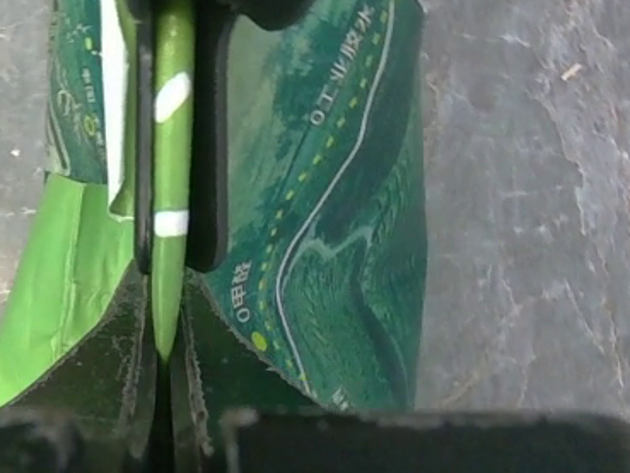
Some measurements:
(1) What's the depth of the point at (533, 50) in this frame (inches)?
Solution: 12.5 in
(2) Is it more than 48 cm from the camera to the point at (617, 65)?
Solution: no
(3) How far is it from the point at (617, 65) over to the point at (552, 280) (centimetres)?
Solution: 9.3 cm
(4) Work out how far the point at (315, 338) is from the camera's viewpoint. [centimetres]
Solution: 17.7 cm
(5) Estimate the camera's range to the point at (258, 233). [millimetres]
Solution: 163 mm
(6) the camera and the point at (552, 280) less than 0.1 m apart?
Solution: no
